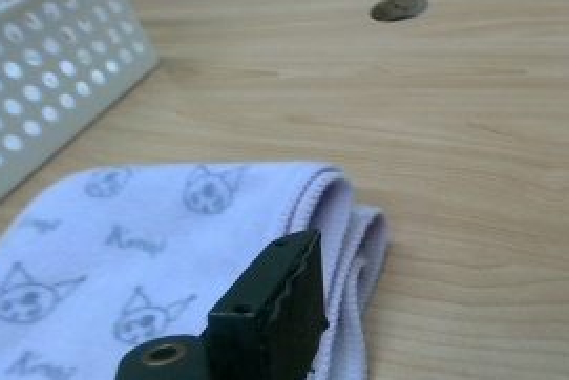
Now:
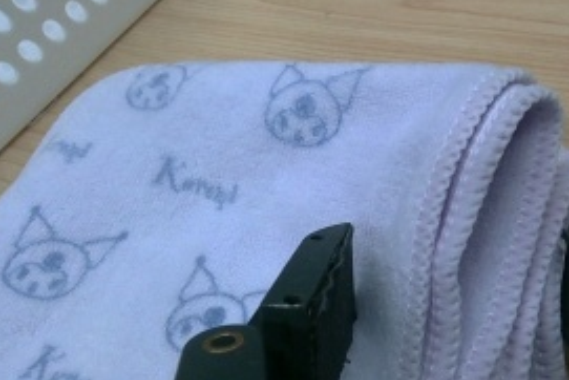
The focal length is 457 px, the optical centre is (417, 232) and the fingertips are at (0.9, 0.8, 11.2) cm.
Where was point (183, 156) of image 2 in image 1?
[127, 225]
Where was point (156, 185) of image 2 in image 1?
[107, 245]
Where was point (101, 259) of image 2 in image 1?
[66, 294]
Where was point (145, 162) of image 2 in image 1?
[100, 230]
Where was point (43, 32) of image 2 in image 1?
[24, 129]
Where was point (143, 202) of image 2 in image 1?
[98, 256]
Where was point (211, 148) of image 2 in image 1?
[147, 218]
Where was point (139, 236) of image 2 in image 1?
[94, 278]
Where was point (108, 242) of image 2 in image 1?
[71, 283]
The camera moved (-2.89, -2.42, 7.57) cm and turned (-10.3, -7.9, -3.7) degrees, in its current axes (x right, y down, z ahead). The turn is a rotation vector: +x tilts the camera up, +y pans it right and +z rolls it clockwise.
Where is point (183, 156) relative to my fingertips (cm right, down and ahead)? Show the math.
Same point in image 1: (127, 225)
Lens distortion: small
Corrected for the turn = (127, 225) rotated by (10.3, 7.9, 3.7) degrees = (207, 129)
Disparity in y = 129 - 156 = -27 px
Pixels from centre = 129 - 232 = -103 px
Depth = (focal length * move down - pixels from centre * move ahead) / disparity = (457 * (-2.42) - (-103) * 7.57) / (-27) = (-1105.94 - (-779.71)) / (-27) = -326.23 / (-27) = 12.1 cm
Right of the camera = (x - centre x) * depth / focal length = (183 - 417) * 12.1 / 457 = -6.2 cm
Down from the camera = (y - centre y) * depth / focal length = (156 - 232) * 12.1 / 457 = -2.0 cm
Offset = (right, down, depth) - fingertips = (-6.2, -2.0, 12.1) - (0.9, 0.8, 11.2) = (-7.1, -2.8, 0.9) cm
Between the fingers? no
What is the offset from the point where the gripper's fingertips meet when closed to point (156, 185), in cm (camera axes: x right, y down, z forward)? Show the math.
Same point in image 1: (107, 245)
Lens distortion: small
Corrected for the turn = (107, 245) rotated by (10.3, 7.9, 3.7) degrees = (190, 148)
Disparity in y = 148 - 185 = -37 px
Pixels from centre = 148 - 232 = -84 px
Depth = (focal length * move down - pixels from centre * move ahead) / disparity = (457 * (-2.42) - (-84) * 7.57) / (-37) = (-1105.94 - (-635.88)) / (-37) = -470.06 / (-37) = 12.7 cm
Right of the camera = (x - centre x) * depth / focal length = (156 - 417) * 12.7 / 457 = -7.3 cm
Down from the camera = (y - centre y) * depth / focal length = (185 - 232) * 12.7 / 457 = -1.3 cm
Offset = (right, down, depth) - fingertips = (-7.3, -1.3, 12.7) - (0.9, 0.8, 11.2) = (-8.2, -2.1, 1.5) cm
Between the fingers? no
